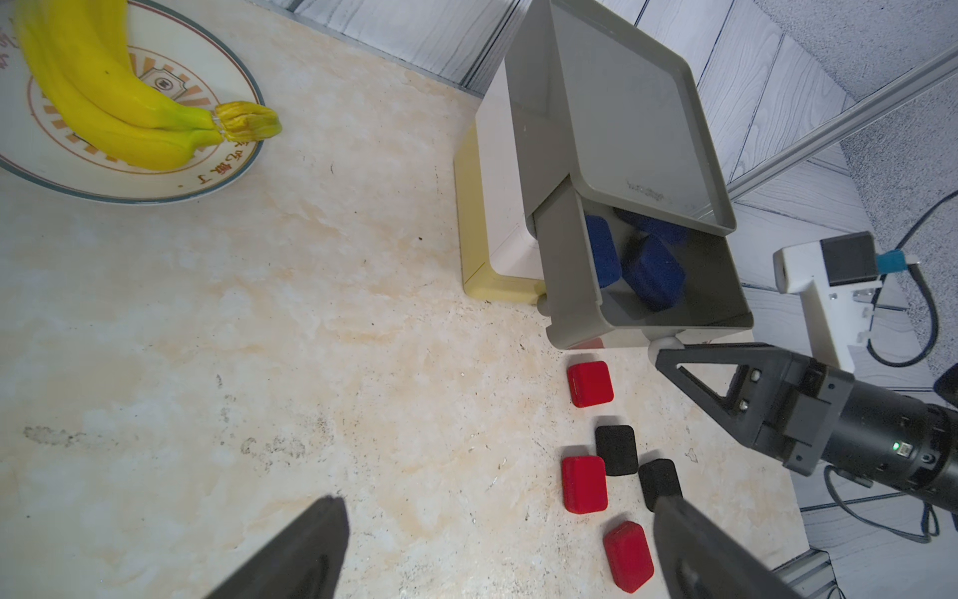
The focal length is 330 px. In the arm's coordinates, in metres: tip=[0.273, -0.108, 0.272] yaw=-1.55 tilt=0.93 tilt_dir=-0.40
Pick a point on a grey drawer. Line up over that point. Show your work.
Grey drawer: pixel (570, 270)
Spot straight below the gripper: (358, 467)
Error right in the picture ≈ 0.103 m
Error up in the picture ≈ 0.127 m
Picture right, in the arm's axes = (cos(yaw), sin(yaw)) = (cos(-1.55), sin(-1.55)) = (0.021, -1.000)
Picture up, in the arm's axes = (-sin(yaw), cos(yaw)) = (1.000, 0.021)
Move = error right * picture right + error up * picture up = 0.103 * (0.021, -1.000) + 0.127 * (1.000, 0.021) = (0.129, -0.100) m
Goal = tip + move = (0.273, -0.108) + (0.129, -0.100) = (0.402, -0.208) m
Distance to move = sqrt(0.129^2 + (-0.100)^2) = 0.163 m
Lined up before moving (within 0.02 m)? 0.163 >= 0.02, so no
